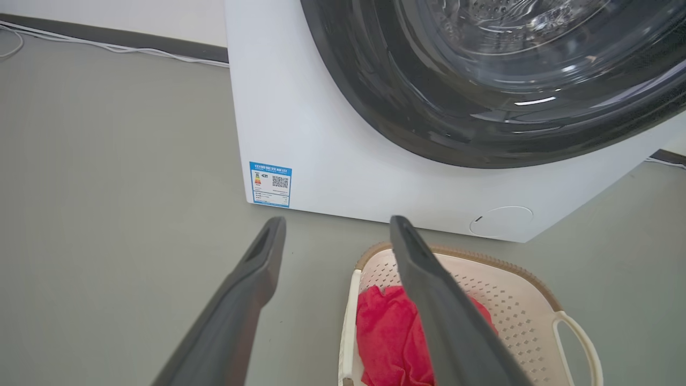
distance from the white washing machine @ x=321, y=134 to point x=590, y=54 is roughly 35cm
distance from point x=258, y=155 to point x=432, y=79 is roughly 29cm
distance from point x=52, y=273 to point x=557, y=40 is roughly 80cm
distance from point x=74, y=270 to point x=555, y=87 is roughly 77cm
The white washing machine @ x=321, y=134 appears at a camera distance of 39cm.
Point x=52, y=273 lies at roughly 41cm from the camera.
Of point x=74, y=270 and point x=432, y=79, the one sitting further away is point x=74, y=270.
